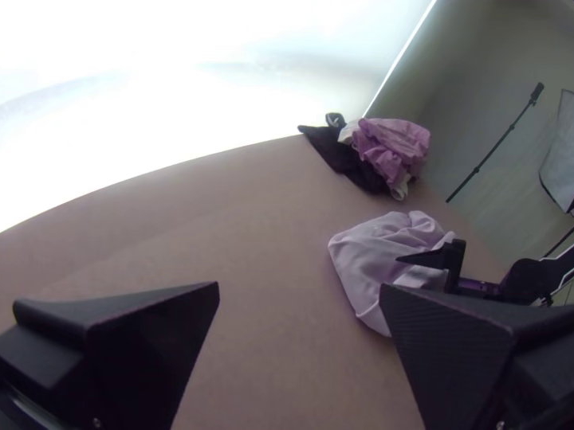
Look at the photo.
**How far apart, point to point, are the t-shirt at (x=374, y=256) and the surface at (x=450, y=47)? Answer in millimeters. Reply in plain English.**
In the real scene, the t-shirt at (x=374, y=256) and the surface at (x=450, y=47) are separated by 1558 millimeters, point to point.

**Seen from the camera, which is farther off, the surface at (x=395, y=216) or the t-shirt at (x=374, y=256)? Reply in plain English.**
As for the surface at (x=395, y=216) and the t-shirt at (x=374, y=256), the farther away is the surface at (x=395, y=216).

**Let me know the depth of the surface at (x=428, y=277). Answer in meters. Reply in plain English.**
The camera sees the surface at (x=428, y=277) at a depth of 0.393 meters.

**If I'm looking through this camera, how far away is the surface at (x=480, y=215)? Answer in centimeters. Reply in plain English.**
The surface at (x=480, y=215) is at a depth of 173.0 centimeters.

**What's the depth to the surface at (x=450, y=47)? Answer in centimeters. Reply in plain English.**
The distance from the camera to the surface at (x=450, y=47) is 118.0 centimeters.

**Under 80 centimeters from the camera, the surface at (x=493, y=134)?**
no

